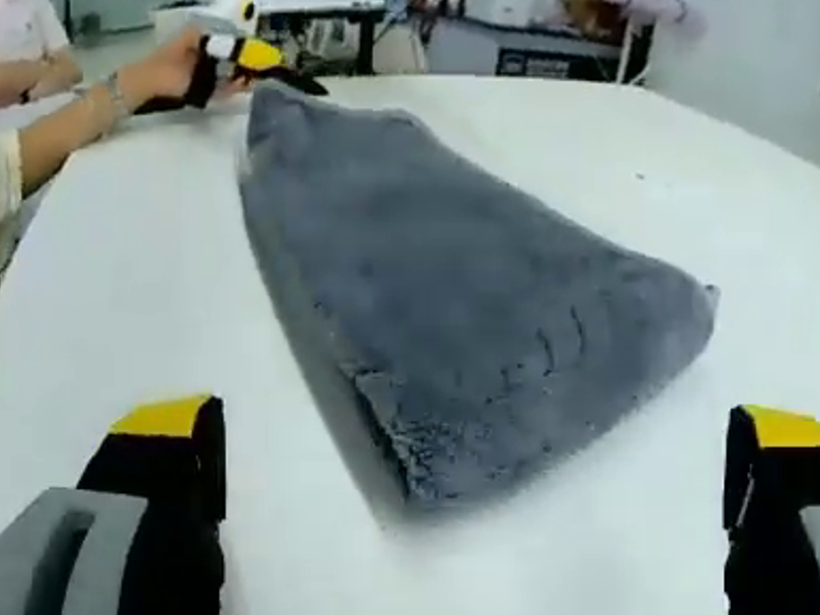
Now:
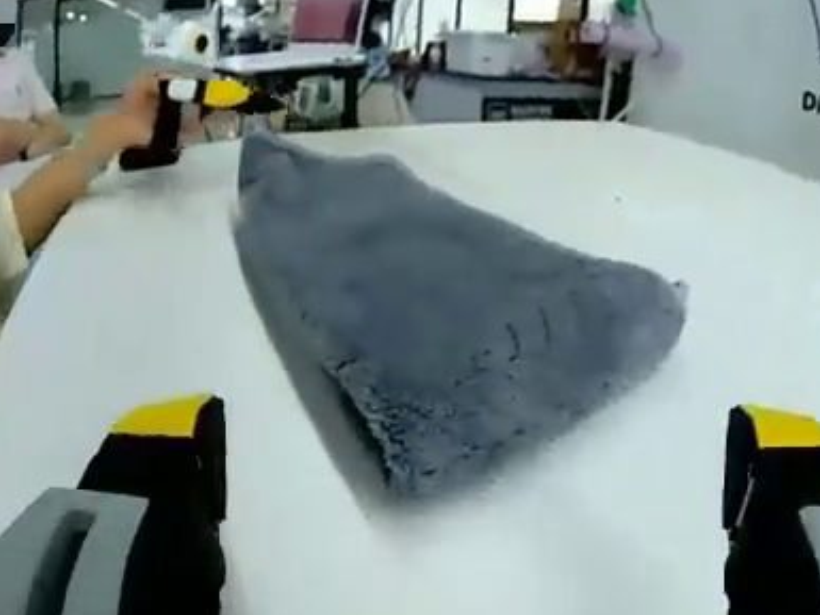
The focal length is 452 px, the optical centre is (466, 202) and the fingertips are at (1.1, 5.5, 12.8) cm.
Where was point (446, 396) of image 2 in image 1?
[477, 417]
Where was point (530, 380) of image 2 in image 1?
[563, 395]
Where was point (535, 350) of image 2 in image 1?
[569, 362]
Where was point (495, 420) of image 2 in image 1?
[523, 437]
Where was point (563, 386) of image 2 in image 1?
[593, 399]
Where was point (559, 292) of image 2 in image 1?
[590, 290]
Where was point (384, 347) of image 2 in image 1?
[404, 348]
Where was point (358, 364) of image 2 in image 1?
[382, 376]
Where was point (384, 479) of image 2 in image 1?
[403, 495]
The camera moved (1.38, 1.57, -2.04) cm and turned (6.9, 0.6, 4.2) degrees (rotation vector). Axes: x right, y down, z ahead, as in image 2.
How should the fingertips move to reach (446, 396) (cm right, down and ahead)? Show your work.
In image 1: (477, 417)
Lens distortion: large, but it mostly cancels out here
With the camera's turn undone = (477, 417) rotated by (-6.9, -0.6, -4.2) degrees = (492, 487)
Shift in y = 487 − 396 = 91 px
Pixels from centre = 487 − 202 = 285 px
Depth = (focal length × move down − pixels from centre × move ahead) ÷ shift = (452 × 1.57 − 285 × (-2.04)) ÷ 91 = (709.64 − (-581.4)) ÷ 91 = 1291.04 ÷ 91 = 14.2 cm
Right of the camera ≈ -0.7 cm
Down from the camera ≈ 6.5 cm
From the fingertips = (right, down, depth) − fingertips = (-0.7, 6.5, 14.2) − (1.1, 5.5, 12.8) = (-1.8, 1.0, 1.4) cm
Would the fingertips close on that exact spot? maybe
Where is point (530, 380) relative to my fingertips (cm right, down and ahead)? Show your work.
In image 1: (563, 395)
Lens distortion: large, but it mostly cancels out here
With the camera's turn undone = (563, 395) rotated by (-6.9, -0.6, -4.2) degrees = (581, 454)
Shift in y = 454 − 380 = 74 px
Pixels from centre = 454 − 202 = 252 px
Depth = (focal length × move down − pixels from centre × move ahead) ÷ shift = (452 × 1.57 − 252 × (-2.04)) ÷ 74 = (709.64 − (-514.08)) ÷ 74 = 1223.72 ÷ 74 = 16.5 cm
Right of the camera ≈ 2.5 cm
Down from the camera ≈ 6.9 cm
From the fingertips = (right, down, depth) − fingertips = (2.5, 6.9, 16.5) − (1.1, 5.5, 12.8) = (1.4, 1.4, 3.7) cm
Would the fingertips close on that exact spot? no
